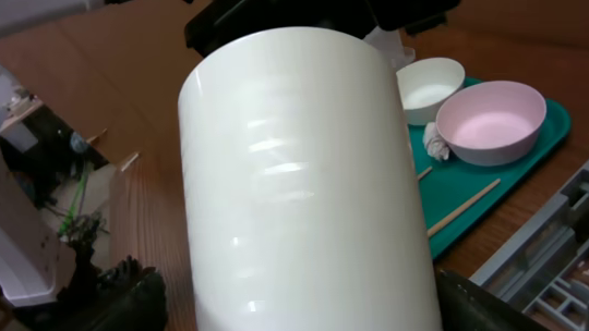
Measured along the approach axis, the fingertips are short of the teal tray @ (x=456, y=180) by thirty-two centimetres.
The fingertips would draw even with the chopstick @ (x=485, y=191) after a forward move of twenty-eight centimetres.
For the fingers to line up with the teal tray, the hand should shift twenty centimetres right.
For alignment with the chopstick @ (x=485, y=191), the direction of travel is right.
